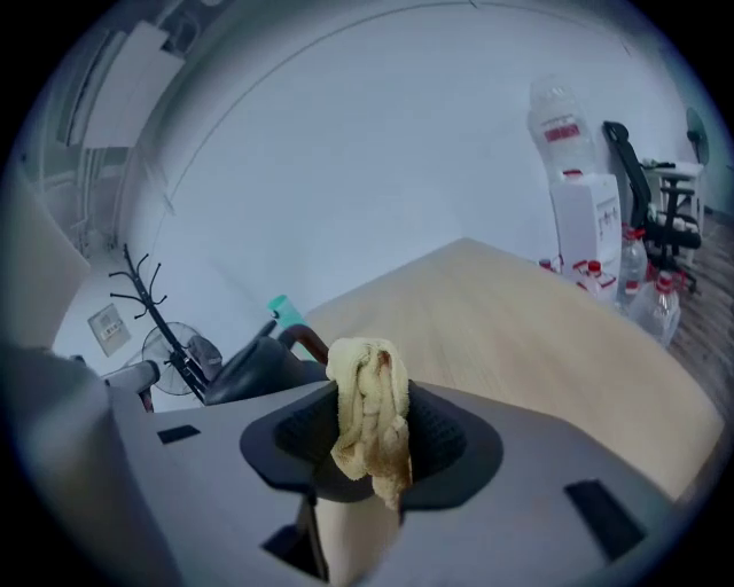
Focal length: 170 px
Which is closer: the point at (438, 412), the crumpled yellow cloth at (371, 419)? The point at (438, 412) is closer to the camera.
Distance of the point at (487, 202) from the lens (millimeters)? The point at (487, 202) sits about 723mm away.
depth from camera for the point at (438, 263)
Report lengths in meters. 0.693m or so.
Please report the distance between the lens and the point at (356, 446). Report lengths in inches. 3.8in.
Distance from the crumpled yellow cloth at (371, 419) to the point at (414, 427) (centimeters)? Approximately 2.8cm.
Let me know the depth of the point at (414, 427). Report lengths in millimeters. The depth is 88mm.
